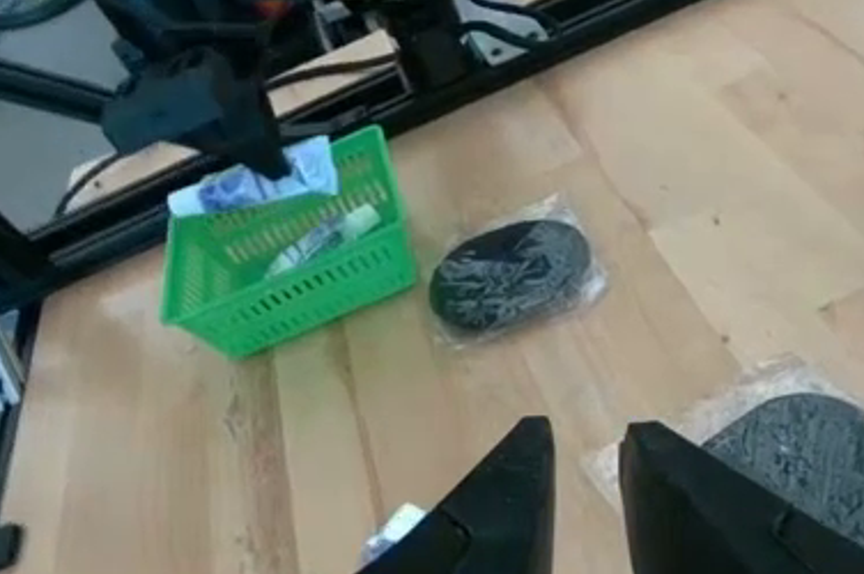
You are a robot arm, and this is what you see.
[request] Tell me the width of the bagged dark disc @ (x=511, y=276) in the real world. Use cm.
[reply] around 10 cm
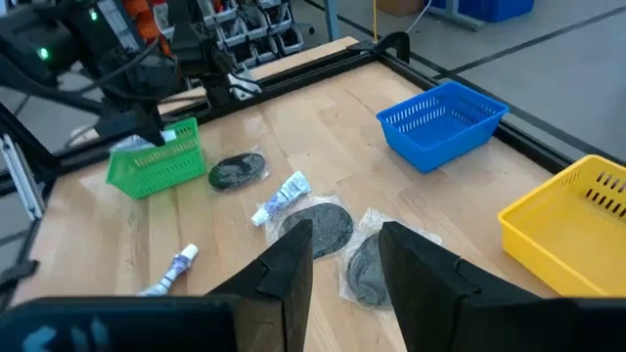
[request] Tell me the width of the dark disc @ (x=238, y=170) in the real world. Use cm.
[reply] around 9 cm
